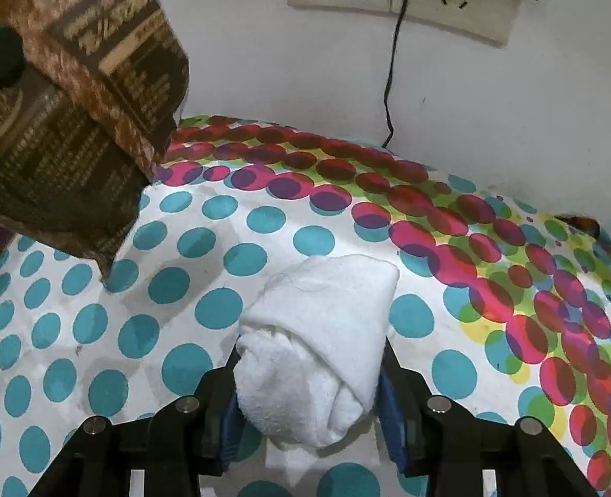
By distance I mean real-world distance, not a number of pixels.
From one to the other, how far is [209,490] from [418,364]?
4.13 inches

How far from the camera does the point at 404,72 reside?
212 mm

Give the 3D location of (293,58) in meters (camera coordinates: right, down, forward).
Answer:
(-0.011, -0.165, 0.243)

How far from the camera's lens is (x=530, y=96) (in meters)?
0.173

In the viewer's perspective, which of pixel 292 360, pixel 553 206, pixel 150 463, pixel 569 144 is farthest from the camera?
pixel 553 206

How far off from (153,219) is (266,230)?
0.264 feet

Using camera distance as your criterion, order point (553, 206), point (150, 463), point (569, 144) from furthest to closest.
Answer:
point (553, 206), point (569, 144), point (150, 463)

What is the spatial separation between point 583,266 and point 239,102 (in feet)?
1.122

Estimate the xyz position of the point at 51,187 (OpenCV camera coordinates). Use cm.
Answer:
(-8.8, -2.2, 8.4)

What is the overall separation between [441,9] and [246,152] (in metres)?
0.191

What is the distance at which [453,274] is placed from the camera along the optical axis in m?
0.168

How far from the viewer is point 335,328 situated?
0.091 meters

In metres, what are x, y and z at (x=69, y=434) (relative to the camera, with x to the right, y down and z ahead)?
(-0.111, 0.085, 0.100)

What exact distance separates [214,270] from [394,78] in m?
0.194

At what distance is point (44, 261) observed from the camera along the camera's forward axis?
6.78 inches

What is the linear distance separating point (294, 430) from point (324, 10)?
0.270m

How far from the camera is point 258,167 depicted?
0.239 metres

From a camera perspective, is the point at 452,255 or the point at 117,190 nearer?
the point at 117,190

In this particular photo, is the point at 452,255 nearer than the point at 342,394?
No

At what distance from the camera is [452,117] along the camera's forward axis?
0.217m

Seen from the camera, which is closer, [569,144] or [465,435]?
[465,435]

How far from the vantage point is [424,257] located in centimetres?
17.7

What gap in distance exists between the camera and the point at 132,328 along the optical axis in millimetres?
143
